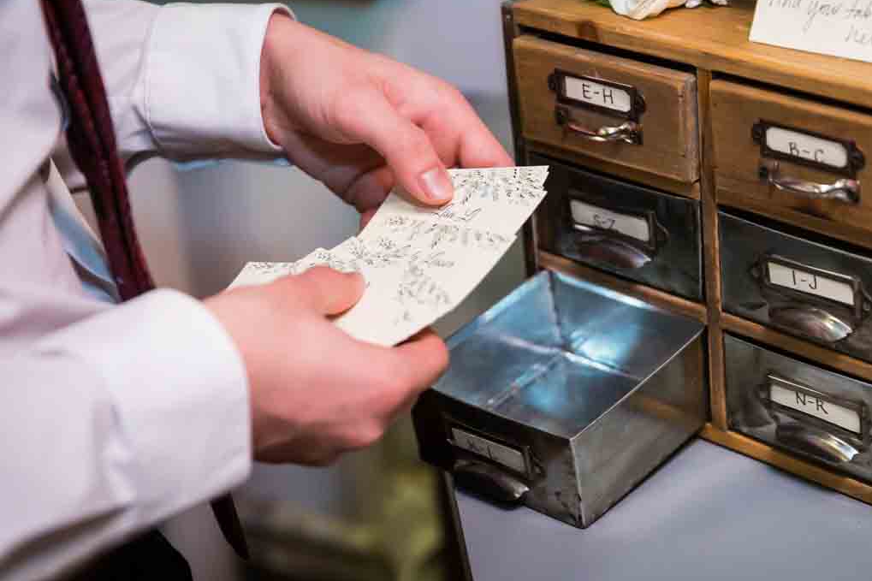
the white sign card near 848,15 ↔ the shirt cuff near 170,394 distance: 0.5m
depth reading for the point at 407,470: 1.4m
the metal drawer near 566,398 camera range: 1.4m
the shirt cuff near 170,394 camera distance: 1.0m
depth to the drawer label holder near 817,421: 1.3m
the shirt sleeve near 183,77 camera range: 1.2m
